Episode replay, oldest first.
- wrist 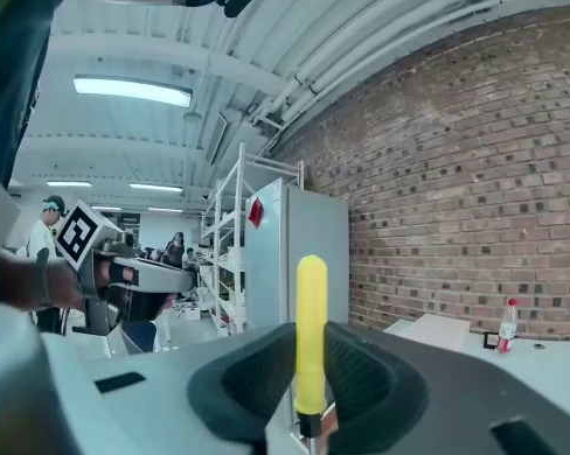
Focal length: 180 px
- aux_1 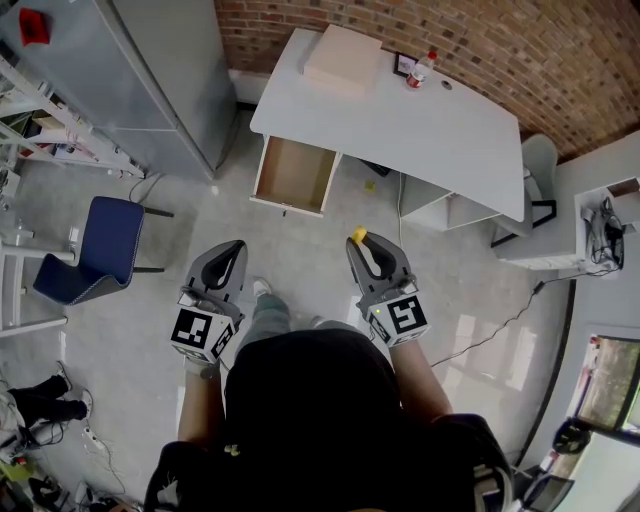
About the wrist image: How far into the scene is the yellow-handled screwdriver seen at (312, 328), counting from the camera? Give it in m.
0.097m

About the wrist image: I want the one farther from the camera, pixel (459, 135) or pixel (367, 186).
pixel (367, 186)

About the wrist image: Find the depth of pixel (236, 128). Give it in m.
2.079m

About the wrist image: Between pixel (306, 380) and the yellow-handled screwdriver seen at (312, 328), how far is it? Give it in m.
0.039m

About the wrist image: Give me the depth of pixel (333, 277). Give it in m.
1.031m

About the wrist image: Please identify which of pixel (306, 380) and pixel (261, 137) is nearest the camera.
pixel (306, 380)

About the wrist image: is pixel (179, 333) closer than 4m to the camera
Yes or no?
yes

